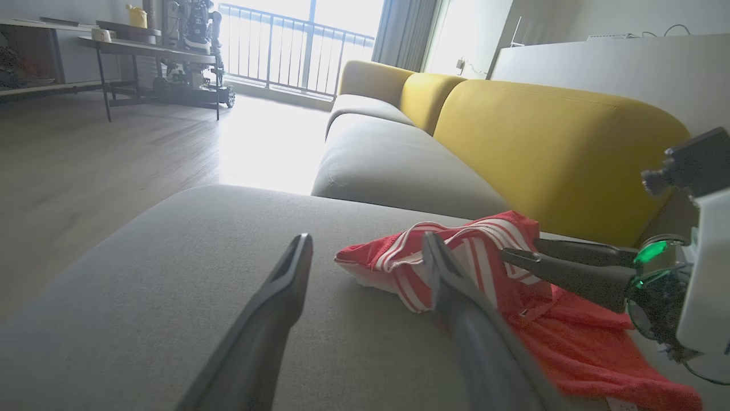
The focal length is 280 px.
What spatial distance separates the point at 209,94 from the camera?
239.4 centimetres

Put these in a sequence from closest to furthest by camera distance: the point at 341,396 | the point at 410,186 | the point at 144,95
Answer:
the point at 341,396, the point at 410,186, the point at 144,95

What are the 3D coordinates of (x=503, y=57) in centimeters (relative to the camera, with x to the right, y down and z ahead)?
(82.2, -82.0, 160.5)

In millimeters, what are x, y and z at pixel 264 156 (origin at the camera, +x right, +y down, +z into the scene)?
(-575, -242, 1638)

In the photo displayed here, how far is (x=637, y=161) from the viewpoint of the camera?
62.7cm

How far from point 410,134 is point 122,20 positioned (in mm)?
2944

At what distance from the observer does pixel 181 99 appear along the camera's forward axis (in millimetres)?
2371

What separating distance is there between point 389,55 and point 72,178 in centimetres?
299.6

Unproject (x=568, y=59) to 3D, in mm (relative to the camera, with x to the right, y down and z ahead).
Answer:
(855, -578, 1122)

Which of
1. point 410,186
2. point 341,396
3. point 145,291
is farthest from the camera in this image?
point 410,186

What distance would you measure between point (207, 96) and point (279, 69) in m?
1.19

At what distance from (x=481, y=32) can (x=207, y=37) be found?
2171 mm

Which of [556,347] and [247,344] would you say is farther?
[556,347]

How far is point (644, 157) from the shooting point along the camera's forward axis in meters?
0.62

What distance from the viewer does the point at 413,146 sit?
3.580 ft

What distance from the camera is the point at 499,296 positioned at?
22.3cm

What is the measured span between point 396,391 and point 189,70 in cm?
295.8

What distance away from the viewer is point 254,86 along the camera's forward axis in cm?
332.8

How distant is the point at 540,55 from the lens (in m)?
1.29

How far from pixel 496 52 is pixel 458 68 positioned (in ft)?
1.59

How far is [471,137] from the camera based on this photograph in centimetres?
116.2

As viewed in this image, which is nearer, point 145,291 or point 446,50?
point 145,291

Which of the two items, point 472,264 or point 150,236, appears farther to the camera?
point 150,236
